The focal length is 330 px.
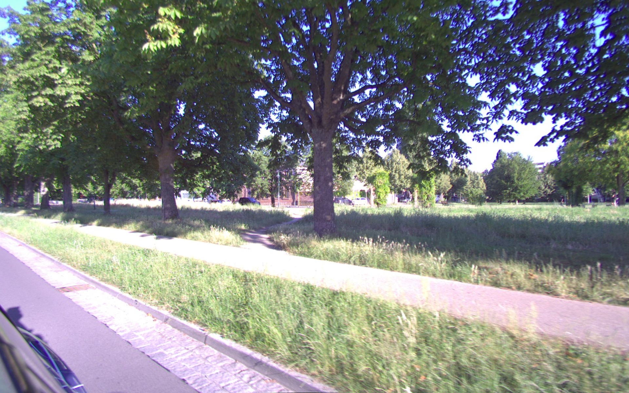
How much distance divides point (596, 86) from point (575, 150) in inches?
1078

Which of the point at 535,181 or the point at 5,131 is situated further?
the point at 535,181

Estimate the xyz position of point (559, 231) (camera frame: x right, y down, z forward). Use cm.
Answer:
(733, 102, 960)

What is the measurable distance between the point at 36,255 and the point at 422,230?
9.93 m

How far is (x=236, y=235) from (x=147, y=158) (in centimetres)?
1230

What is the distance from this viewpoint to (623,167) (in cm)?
2818

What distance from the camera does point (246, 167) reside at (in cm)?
1910

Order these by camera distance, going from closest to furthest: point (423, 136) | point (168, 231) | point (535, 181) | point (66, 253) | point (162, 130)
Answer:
point (66, 253), point (168, 231), point (423, 136), point (162, 130), point (535, 181)

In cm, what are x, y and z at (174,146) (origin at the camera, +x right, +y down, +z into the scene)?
(-692, -240, 1671)

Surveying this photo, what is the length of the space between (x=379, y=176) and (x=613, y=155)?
18171 millimetres

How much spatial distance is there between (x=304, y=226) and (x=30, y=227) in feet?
37.1

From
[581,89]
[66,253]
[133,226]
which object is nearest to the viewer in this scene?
[581,89]

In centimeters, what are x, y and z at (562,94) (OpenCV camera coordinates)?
(512, -198, 661)

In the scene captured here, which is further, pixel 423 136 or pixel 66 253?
pixel 423 136

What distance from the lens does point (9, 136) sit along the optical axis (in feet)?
83.8

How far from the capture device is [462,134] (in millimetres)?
10771

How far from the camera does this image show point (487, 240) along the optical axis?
727cm

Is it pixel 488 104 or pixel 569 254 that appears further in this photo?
pixel 488 104

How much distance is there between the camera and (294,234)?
8.34 metres

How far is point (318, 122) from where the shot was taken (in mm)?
9862

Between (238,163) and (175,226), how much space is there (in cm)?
830

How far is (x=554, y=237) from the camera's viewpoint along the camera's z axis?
25.2ft

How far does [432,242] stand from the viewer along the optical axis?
279 inches
